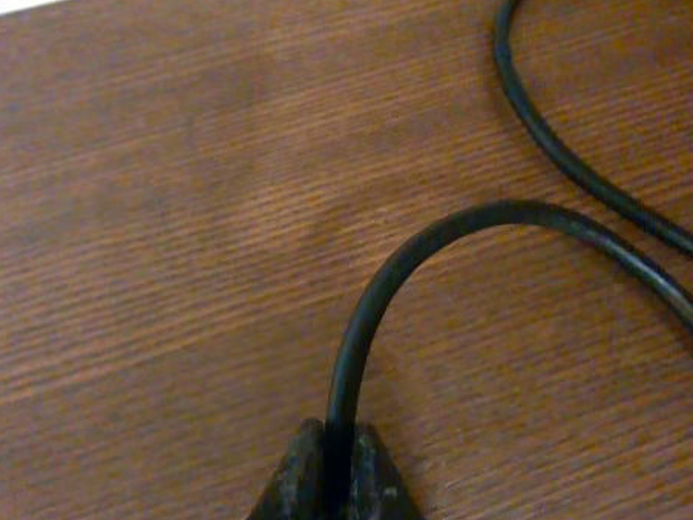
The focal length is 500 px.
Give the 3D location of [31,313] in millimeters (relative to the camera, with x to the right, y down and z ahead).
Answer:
(-91, 16, 142)

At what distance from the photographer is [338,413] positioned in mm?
100

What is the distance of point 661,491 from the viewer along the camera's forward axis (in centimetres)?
11.5

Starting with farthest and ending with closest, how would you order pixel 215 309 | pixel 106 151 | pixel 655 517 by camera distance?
pixel 106 151, pixel 215 309, pixel 655 517

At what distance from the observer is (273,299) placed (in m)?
0.142

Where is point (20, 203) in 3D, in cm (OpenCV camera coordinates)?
(-10.5, -1.8, 15.9)

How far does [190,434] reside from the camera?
0.127m

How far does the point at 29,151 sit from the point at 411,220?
13.1cm

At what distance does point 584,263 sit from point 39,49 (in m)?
0.207

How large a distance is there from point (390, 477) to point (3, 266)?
5.46 inches

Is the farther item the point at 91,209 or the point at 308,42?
the point at 308,42

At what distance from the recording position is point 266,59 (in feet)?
0.600

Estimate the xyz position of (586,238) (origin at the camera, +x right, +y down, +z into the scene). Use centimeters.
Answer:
(6.5, -0.6, 13.4)

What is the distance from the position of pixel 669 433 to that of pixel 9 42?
0.254m

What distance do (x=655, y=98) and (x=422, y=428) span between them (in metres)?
0.135

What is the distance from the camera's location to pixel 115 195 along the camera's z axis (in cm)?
15.9

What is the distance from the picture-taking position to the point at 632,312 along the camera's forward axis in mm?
133

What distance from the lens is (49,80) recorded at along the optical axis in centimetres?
18.1

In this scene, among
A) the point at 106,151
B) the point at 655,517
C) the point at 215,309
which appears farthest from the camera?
the point at 106,151

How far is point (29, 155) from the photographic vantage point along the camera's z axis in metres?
0.167

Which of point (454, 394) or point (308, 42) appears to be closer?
point (454, 394)

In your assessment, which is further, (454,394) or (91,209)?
(91,209)
